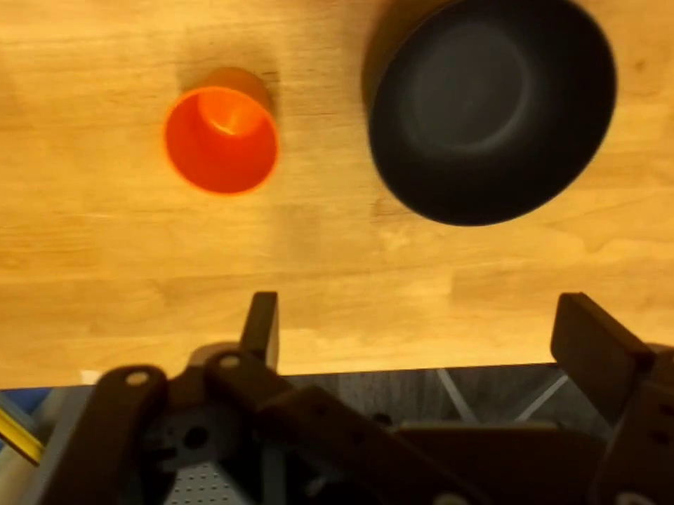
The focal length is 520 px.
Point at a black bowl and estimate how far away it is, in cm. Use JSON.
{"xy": [497, 90], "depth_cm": 40.4}
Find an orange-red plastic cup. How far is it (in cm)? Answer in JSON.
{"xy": [222, 142], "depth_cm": 41.0}
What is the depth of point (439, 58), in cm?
39.1
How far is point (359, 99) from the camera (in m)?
0.412
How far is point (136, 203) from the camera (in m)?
0.460
